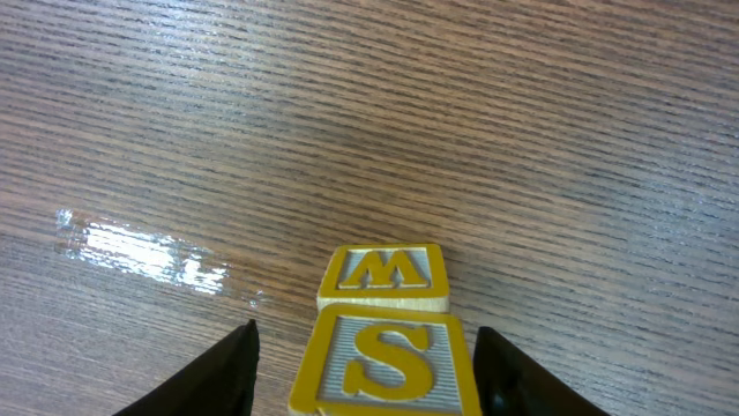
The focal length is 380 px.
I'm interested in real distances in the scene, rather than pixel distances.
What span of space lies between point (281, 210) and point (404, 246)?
0.04 meters

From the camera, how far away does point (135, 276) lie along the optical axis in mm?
124

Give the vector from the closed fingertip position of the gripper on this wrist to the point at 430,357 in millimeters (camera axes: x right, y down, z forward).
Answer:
(12, -7, -26)

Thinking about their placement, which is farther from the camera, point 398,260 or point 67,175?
point 67,175

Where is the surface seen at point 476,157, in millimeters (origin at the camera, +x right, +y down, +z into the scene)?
(30, -13, 100)

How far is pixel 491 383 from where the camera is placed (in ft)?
0.27

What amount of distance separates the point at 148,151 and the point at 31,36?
43 mm

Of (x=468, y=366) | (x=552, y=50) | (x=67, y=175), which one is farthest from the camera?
(x=67, y=175)

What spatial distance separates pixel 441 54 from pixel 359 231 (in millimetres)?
52

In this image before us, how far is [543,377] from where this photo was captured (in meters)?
0.07

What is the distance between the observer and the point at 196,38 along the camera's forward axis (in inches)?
3.87

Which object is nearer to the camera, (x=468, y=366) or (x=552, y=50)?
(x=468, y=366)

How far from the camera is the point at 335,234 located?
111 millimetres

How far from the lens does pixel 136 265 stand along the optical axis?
0.401 ft

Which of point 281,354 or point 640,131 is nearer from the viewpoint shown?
point 640,131

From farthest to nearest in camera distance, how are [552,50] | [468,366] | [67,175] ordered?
[67,175]
[552,50]
[468,366]

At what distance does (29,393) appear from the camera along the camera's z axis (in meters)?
0.15

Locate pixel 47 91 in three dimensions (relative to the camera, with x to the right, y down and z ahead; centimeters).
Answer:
(-9.2, -3.3, 10.7)

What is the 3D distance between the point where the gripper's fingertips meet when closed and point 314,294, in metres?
0.03

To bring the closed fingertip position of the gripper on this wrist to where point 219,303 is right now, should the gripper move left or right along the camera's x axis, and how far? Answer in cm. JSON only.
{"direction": "left", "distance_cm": 4.8}

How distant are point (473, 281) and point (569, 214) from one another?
32 mm

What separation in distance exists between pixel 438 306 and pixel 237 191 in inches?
2.62

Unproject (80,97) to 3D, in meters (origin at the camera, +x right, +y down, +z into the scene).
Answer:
(-0.082, -0.031, 0.107)

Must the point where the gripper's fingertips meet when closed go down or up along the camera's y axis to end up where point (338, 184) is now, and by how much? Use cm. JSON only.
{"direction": "up", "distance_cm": 4.1}

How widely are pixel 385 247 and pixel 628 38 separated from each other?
0.08 meters

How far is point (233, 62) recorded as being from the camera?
99 mm

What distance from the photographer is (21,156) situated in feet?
0.38
